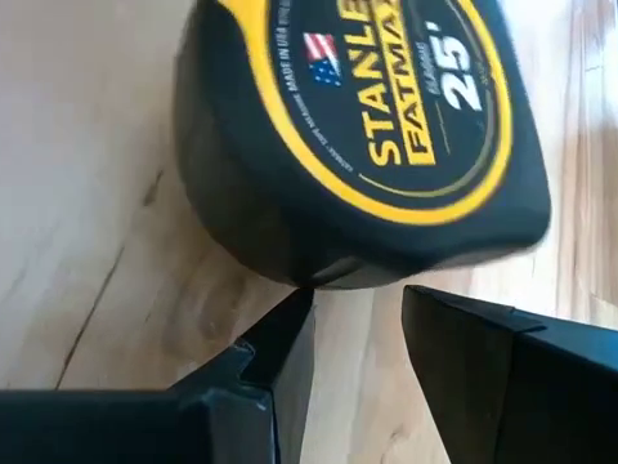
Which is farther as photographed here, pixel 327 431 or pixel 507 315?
pixel 327 431

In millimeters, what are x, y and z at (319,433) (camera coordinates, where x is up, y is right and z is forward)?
(-60, 3, 122)

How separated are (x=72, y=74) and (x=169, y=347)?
75 millimetres

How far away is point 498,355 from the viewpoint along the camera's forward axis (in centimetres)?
6.7

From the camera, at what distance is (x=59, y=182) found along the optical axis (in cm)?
10.3

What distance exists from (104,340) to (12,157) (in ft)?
0.16

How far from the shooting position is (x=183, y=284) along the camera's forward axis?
112 mm

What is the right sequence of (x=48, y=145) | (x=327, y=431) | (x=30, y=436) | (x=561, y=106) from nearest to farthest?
(x=30, y=436), (x=48, y=145), (x=327, y=431), (x=561, y=106)

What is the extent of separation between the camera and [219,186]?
8.1 centimetres

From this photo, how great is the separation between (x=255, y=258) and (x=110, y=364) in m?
0.04

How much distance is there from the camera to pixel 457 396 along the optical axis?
82mm

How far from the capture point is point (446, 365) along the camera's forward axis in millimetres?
86

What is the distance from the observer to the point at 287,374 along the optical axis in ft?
0.22

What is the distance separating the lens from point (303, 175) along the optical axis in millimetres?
74

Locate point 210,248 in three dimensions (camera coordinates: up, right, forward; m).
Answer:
(-0.005, -0.027, 0.118)

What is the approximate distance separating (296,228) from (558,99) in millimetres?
235

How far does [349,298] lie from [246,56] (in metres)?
0.09

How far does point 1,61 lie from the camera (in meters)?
0.10

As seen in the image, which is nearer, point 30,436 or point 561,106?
point 30,436

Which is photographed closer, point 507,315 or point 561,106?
point 507,315

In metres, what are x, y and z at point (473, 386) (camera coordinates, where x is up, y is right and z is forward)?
(-0.029, 0.031, 0.076)

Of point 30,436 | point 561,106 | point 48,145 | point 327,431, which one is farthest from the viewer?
point 561,106
